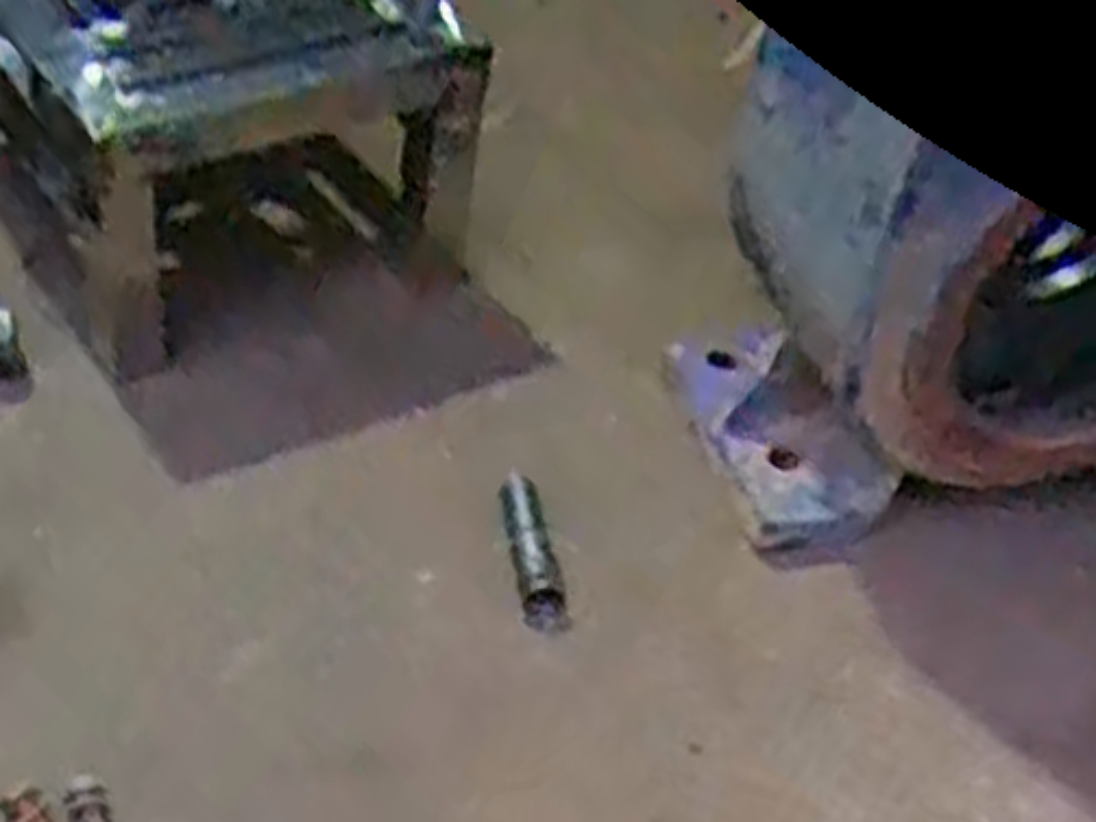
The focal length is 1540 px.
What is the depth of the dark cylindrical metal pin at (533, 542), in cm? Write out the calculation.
Opposite edges: (515, 472), (550, 631)
Physical size ≈ 8.2 cm
Size in the image = √((550 - 515)² + (631 - 472)²) = 163 px
Distance = focal length · physical size / size in the image = 1540 · 8.2 / 163 = 77.5 cm
